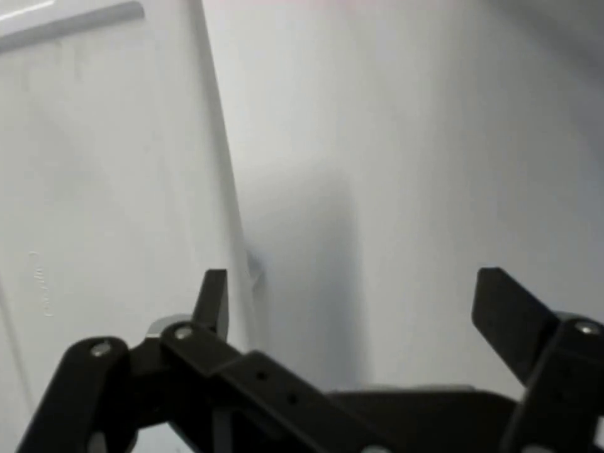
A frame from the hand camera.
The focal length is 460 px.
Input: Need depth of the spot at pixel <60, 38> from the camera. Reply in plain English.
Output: Looks like 24.7 centimeters.
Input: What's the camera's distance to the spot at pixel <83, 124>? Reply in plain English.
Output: Approximately 25.6 centimeters.
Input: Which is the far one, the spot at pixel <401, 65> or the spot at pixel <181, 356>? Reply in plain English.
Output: the spot at pixel <401, 65>
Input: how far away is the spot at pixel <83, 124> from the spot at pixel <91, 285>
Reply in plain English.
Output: Just about 10.2 centimeters.
